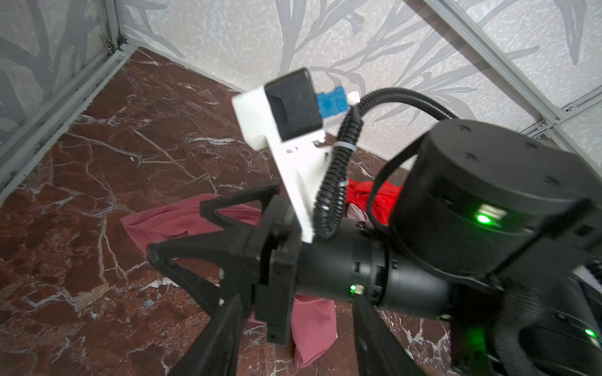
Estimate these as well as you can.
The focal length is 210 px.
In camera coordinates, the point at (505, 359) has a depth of one hundred five millimetres.
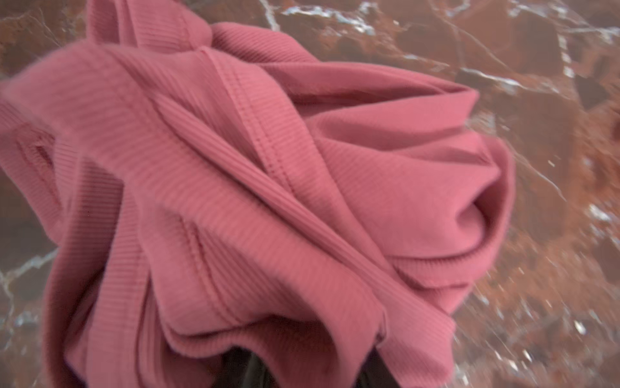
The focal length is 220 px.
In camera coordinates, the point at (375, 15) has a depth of one hundred thirty-four millimetres.
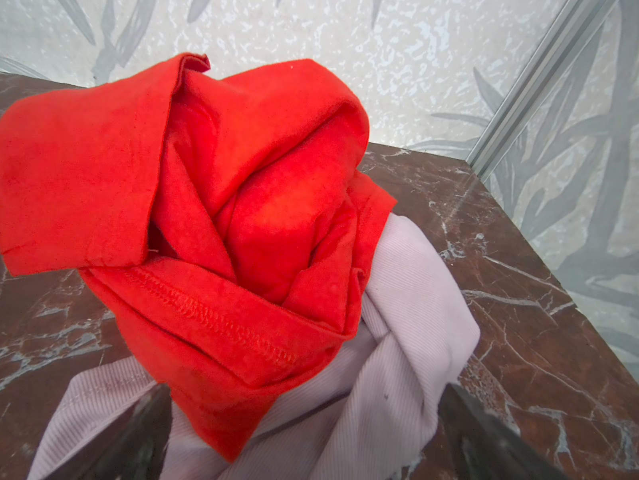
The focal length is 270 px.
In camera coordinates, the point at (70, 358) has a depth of one hundred forty-four millimetres.
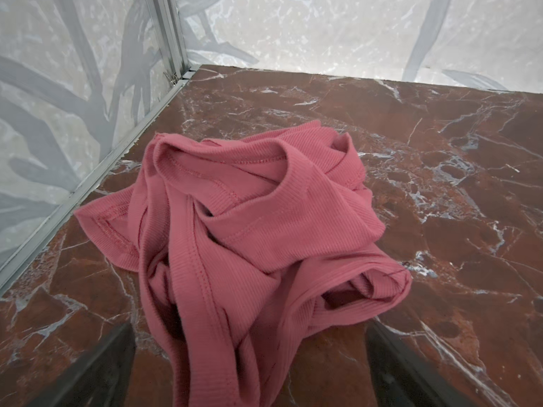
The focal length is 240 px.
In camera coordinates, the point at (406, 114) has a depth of three hundred eight millimetres.
